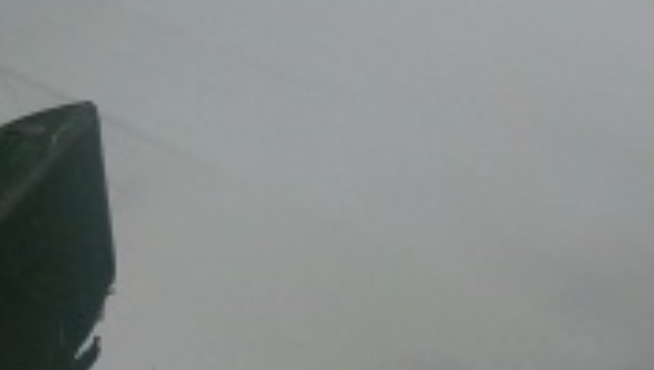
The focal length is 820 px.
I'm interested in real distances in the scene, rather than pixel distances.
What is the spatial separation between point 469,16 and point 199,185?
5.48 inches

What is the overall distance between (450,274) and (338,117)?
8.6 cm

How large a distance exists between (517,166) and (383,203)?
0.049 m

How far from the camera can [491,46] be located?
33.0cm

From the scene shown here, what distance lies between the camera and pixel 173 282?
0.873 feet

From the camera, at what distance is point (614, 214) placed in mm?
262

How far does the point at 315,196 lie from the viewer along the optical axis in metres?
0.285

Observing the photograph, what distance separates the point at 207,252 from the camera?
0.273 m

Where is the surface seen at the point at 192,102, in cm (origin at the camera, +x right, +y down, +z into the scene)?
(-5.4, -3.3, 32.8)

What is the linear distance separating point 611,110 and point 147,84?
0.186 metres

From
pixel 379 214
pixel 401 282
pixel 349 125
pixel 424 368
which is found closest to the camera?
pixel 424 368

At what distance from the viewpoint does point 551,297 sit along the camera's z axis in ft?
0.798

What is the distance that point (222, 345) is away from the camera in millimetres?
247

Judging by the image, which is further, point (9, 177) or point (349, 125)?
point (349, 125)

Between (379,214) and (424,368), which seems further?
(379,214)

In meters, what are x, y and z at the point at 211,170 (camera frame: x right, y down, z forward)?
(-0.042, -0.006, 0.301)

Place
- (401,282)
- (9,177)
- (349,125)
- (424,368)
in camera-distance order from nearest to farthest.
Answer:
1. (9,177)
2. (424,368)
3. (401,282)
4. (349,125)

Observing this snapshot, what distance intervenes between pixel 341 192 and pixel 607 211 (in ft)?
0.292

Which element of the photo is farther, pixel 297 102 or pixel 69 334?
pixel 297 102

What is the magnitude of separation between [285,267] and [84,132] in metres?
0.177

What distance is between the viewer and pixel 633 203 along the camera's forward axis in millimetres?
264

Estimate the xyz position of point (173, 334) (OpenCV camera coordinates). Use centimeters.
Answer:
(-4.6, 4.6, 25.2)

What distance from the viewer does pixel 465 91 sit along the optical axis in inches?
12.31
